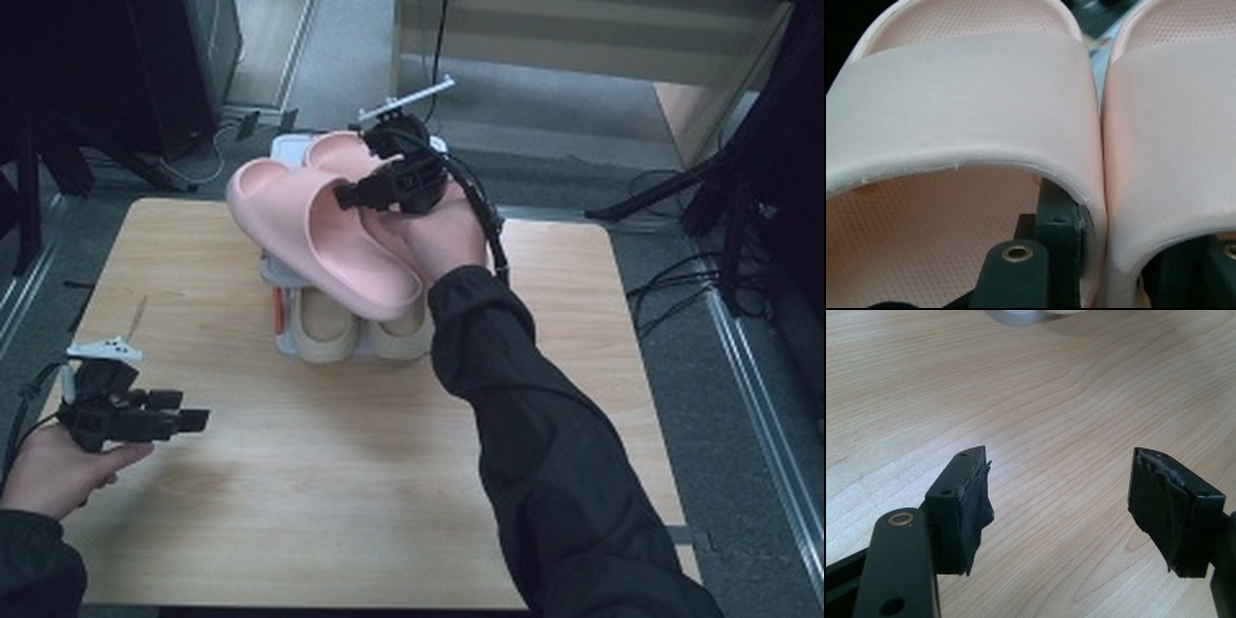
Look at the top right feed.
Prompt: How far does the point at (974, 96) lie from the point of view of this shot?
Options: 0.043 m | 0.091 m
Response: 0.091 m

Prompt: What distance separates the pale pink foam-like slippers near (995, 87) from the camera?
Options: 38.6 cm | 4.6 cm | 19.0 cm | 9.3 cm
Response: 9.3 cm

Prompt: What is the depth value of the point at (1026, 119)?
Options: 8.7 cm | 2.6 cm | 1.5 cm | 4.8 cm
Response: 8.7 cm

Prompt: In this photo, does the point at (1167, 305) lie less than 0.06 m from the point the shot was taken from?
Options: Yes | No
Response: No

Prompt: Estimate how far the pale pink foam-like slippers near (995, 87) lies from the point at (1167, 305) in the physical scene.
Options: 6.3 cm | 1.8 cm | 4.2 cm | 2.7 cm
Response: 6.3 cm

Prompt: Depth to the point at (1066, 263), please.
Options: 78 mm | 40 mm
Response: 78 mm

